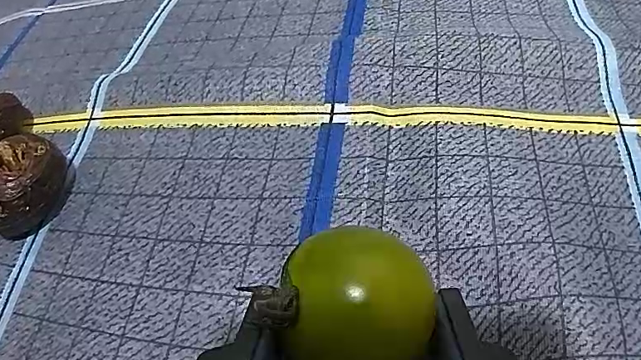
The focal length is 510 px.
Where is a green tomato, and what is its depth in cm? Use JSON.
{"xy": [359, 305], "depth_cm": 9.8}
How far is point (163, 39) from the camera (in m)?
0.228
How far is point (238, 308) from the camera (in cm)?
13.5
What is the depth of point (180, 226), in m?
0.155
